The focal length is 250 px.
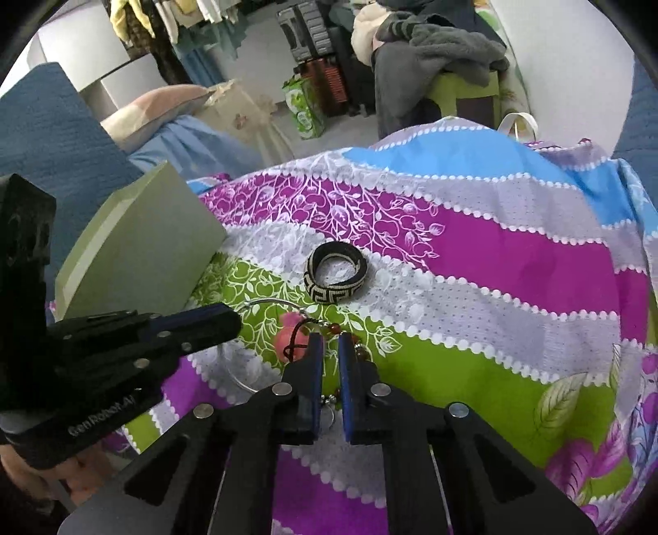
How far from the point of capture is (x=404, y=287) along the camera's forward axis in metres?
0.173

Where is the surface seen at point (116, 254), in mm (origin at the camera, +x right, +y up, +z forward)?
(-171, 16, 153)

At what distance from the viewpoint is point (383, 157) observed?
26.0cm

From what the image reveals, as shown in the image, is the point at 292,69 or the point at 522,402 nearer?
the point at 522,402

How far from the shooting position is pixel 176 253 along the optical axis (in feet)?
0.689

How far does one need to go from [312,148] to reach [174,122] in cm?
91.6

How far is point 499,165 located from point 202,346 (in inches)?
10.96

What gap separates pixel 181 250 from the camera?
21.5 centimetres

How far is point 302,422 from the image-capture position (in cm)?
6.9

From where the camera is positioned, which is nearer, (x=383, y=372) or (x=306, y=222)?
(x=383, y=372)

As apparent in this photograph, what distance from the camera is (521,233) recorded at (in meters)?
0.158

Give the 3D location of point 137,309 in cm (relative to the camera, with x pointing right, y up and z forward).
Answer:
(-16.7, -3.1, 17.7)

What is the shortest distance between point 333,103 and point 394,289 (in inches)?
64.08

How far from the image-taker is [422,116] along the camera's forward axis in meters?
0.532

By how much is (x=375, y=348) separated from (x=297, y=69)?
1680 mm

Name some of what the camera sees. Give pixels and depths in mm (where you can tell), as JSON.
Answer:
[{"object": "beaded strand", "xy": [335, 329]}, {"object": "pink charm", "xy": [294, 339], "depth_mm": 160}, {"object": "silver ring", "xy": [246, 380]}]

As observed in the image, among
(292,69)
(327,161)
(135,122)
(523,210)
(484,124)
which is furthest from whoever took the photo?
(292,69)

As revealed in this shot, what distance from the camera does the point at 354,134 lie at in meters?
1.225
